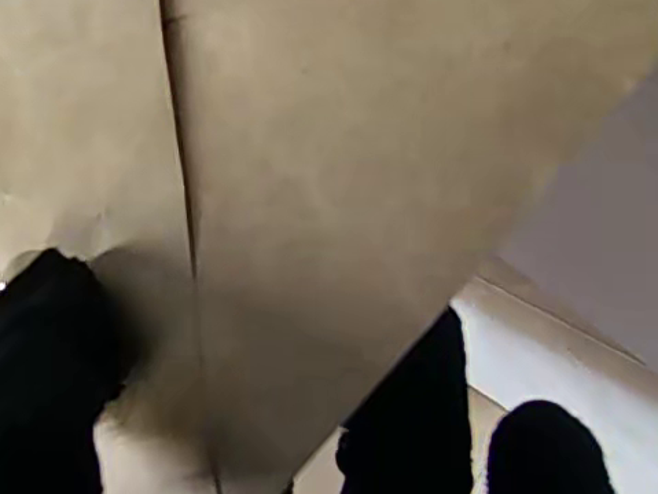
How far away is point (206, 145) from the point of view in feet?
0.384

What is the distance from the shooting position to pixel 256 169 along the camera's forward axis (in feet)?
0.375

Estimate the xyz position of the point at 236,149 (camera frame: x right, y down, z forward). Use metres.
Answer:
(-0.014, -0.015, 0.116)

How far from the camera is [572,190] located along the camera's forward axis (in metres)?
0.418

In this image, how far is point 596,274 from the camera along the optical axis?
45.5 cm

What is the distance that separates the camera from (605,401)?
0.517 meters

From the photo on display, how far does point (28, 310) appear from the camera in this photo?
0.286 feet

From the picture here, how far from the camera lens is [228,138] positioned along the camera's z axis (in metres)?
0.116

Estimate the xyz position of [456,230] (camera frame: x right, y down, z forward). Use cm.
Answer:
(1.6, -0.2, 10.7)

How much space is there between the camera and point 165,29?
0.401ft

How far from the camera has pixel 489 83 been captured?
0.109 m

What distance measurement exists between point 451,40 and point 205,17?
0.126ft

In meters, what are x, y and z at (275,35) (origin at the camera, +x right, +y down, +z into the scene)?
(-0.009, -0.032, 0.118)
